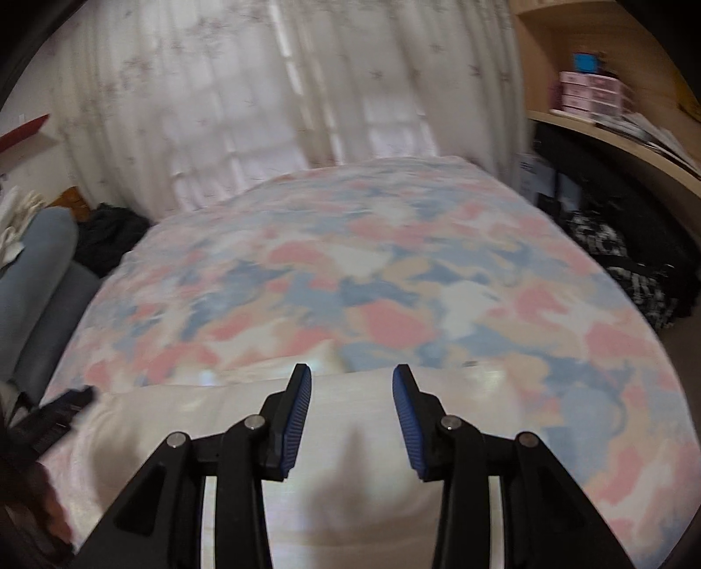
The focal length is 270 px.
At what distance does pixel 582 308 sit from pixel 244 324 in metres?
0.562

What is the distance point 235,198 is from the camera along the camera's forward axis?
1039 millimetres

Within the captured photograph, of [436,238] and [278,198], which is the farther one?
[278,198]

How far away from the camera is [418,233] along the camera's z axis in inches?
20.92

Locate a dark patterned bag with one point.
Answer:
(631, 272)

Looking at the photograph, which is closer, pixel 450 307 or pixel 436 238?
pixel 450 307

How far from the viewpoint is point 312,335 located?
0.392 metres

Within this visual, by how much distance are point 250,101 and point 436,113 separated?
2.570 ft

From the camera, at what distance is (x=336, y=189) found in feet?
2.614

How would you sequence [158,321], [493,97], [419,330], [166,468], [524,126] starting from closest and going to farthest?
[166,468]
[419,330]
[158,321]
[493,97]
[524,126]

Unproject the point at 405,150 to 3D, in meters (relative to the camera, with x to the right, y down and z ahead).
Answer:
(0.242, -0.687, 1.072)

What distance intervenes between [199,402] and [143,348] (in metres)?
0.314

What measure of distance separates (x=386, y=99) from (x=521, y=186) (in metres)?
0.703

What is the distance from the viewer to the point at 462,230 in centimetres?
51.3

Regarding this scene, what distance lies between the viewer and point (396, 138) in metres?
1.032

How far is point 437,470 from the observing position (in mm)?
63

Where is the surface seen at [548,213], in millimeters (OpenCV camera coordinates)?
(759, -338, 798)

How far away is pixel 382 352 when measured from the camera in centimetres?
35.0
